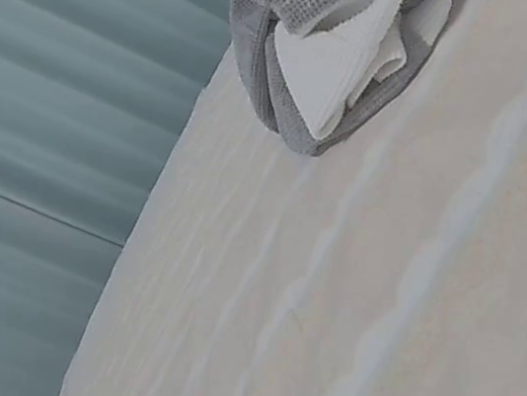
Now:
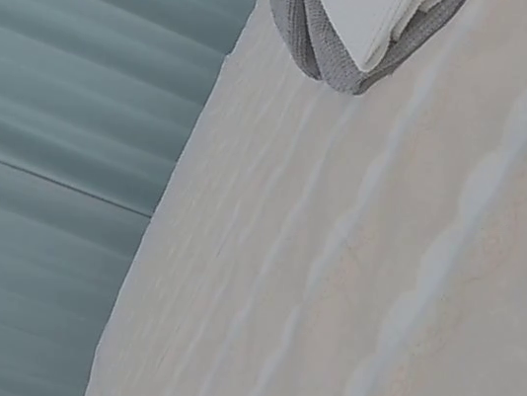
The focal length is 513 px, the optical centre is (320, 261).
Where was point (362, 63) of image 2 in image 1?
[316, 131]
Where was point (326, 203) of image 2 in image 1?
[279, 267]
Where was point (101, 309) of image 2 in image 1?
[71, 336]
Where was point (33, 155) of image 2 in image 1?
[7, 180]
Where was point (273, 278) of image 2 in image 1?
[228, 337]
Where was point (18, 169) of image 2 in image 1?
out of view
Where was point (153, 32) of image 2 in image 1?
[131, 61]
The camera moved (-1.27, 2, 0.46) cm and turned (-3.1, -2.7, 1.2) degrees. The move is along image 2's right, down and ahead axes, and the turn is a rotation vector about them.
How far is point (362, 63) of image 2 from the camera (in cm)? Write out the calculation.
In image 1: (316, 131)
Lens distortion: too large to triangulate
Depth ≈ 25.4 cm
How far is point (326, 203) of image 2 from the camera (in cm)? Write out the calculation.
In image 1: (279, 267)
Lens distortion: small
Without the rotation = (279, 267) rotated by (3.1, 2.7, -1.2) degrees = (303, 240)
Shift in y = 240 - 203 = 37 px
Pixels from centre = 240 - 261 = -21 px
Depth = (focal length × move down - pixels from centre × move ahead) / shift = (513 × 2 - (-21) × 0.46) / 37 = (1026 - (-9.66)) / 37 = 1035.66 / 37 = 28.0 cm
